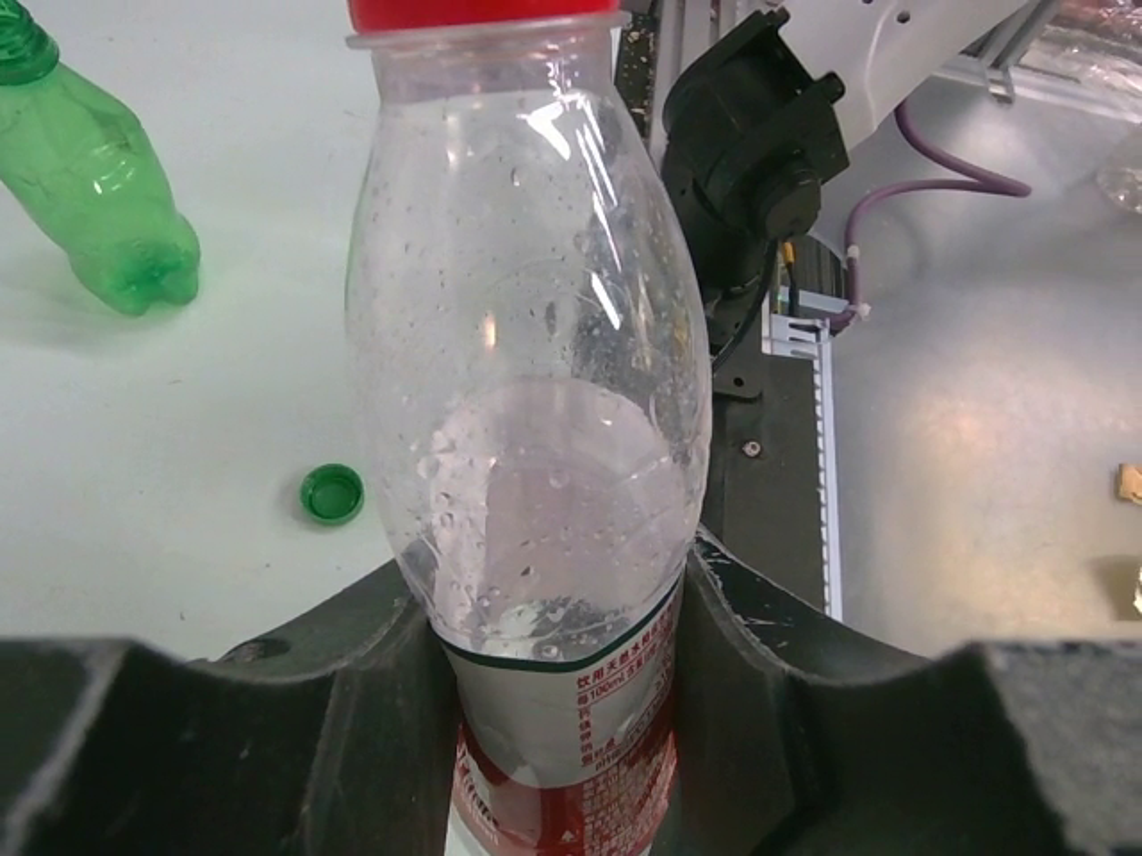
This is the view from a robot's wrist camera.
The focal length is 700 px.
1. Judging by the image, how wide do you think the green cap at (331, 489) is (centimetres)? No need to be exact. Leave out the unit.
3
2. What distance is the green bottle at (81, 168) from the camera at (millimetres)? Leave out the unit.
293
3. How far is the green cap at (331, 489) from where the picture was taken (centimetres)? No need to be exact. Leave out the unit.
36
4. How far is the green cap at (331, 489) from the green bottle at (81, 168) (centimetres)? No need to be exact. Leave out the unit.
18
